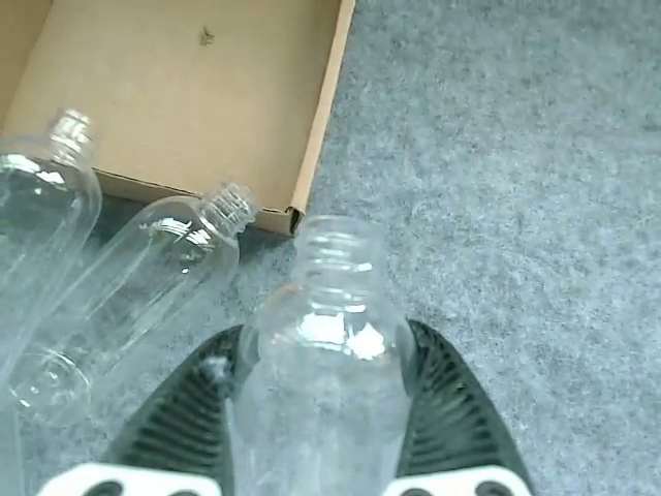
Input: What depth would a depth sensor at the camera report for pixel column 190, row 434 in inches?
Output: It's roughly 3.4 in from the lens.
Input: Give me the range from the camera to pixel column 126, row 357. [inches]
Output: Pixel column 126, row 357 sits about 7.9 in away.
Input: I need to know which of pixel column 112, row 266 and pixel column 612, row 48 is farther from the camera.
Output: That would be pixel column 612, row 48.
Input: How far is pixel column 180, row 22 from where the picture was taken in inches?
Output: Close to 9.4 in.
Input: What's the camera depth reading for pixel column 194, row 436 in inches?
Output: Approximately 3.4 in.
